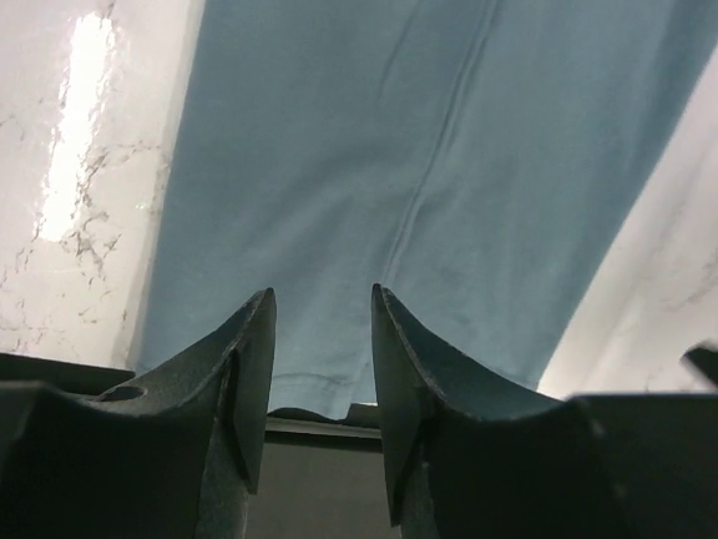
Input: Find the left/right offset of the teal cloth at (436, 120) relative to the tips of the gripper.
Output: Right: 5.3 cm.
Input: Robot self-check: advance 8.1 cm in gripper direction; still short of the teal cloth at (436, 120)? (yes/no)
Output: Yes.
